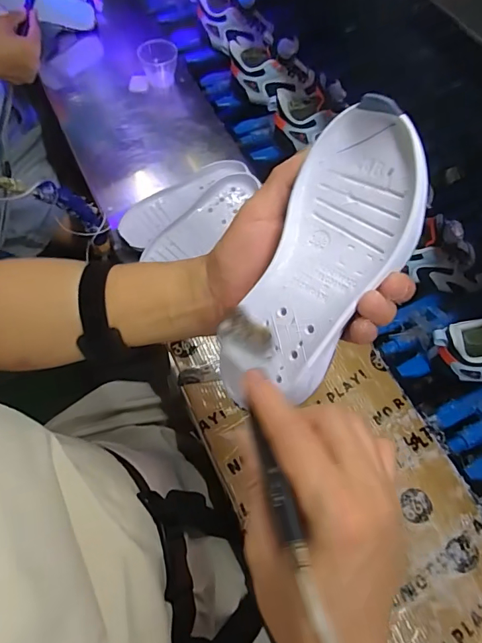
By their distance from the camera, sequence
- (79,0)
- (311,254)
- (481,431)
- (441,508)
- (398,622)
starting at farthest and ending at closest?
1. (79,0)
2. (481,431)
3. (441,508)
4. (398,622)
5. (311,254)

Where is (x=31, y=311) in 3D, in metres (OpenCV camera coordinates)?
(-0.157, -0.008, 0.321)

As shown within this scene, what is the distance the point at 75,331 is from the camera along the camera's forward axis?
33.1cm

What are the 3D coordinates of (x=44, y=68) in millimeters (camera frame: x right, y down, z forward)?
(-359, -461, 781)

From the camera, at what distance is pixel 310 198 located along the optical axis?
0.28 m

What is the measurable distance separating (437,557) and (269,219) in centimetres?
37.2

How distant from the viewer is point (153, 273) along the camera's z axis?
33.1 cm

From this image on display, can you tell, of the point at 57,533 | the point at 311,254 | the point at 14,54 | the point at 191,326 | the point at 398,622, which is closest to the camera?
the point at 57,533

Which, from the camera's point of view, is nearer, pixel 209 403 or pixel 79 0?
pixel 209 403

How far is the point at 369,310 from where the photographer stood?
25.0 centimetres

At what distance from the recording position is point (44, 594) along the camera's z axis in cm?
20.2

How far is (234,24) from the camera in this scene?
745mm

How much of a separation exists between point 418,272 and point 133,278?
394 mm

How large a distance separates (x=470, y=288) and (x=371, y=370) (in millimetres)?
199

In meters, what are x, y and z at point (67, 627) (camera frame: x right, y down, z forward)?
(-0.083, 0.145, 0.204)

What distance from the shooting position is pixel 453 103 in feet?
2.47

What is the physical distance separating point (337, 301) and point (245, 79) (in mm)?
580

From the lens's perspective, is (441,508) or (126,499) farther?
(441,508)

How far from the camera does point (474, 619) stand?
1.299 ft

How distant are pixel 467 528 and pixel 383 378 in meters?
0.17

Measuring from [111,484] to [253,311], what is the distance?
0.18 m

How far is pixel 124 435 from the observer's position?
1.706 feet

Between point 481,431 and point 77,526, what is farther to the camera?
point 481,431
